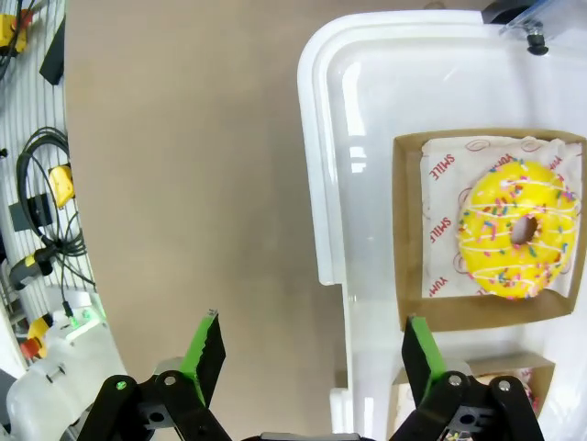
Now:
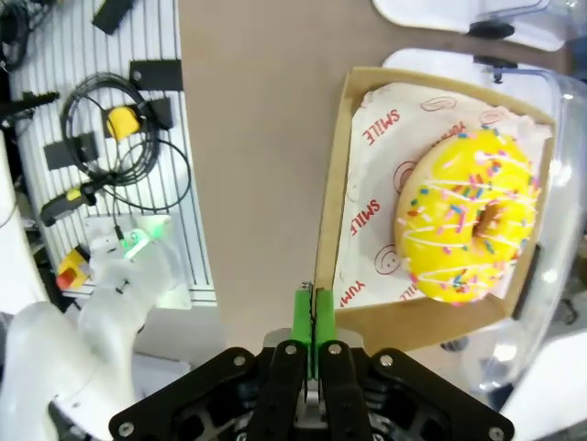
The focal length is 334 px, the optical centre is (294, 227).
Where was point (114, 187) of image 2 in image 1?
[65, 257]
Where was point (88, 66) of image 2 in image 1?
[39, 120]
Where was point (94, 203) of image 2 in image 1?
[47, 272]
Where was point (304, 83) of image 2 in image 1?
[195, 113]
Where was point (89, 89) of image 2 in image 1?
[35, 146]
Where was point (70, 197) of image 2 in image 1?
[27, 263]
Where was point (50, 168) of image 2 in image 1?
[16, 229]
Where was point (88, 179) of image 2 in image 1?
[42, 245]
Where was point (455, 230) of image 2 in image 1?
moved
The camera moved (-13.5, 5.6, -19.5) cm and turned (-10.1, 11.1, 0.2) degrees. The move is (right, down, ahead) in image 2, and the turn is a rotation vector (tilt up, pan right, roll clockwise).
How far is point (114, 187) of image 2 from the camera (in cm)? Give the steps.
In image 1: (65, 257)
Lens distortion: too large to triangulate
Estimated depth ≈ 61.8 cm
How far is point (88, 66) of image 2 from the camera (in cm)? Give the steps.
In image 1: (39, 120)
Lens distortion: too large to triangulate
Estimated depth ≈ 52.0 cm
